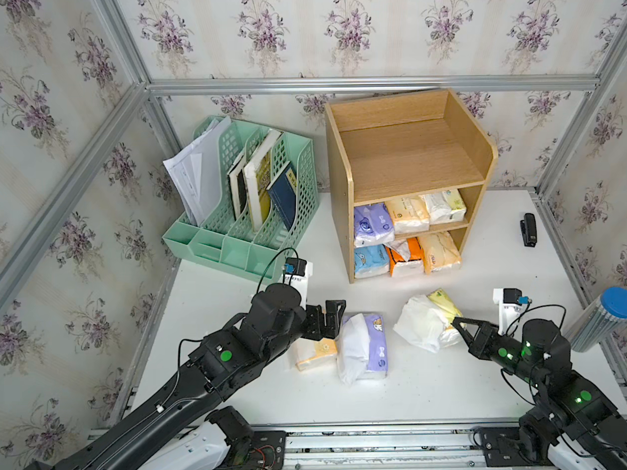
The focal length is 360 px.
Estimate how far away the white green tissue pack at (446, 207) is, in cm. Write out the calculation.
Edge pixels: (426, 211), (465, 203)
Physical size ~ 9.9 cm
Size in the image = sqrt((465 - 426)**2 + (211 - 203)**2) = 40 px
Depth = focal length * physical size / size in the image = 360 * 9.9 / 40 = 89.1 cm
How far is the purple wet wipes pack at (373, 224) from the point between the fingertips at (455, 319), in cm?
27.7
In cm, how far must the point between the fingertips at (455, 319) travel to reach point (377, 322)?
19.1
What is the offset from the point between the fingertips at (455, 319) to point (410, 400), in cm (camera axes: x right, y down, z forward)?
-8.9, 19.5, 4.5
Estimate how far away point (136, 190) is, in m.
0.96
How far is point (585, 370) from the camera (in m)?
0.86
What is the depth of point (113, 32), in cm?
83.4
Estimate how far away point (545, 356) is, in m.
0.56
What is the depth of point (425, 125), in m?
0.93
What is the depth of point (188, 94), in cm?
99.3
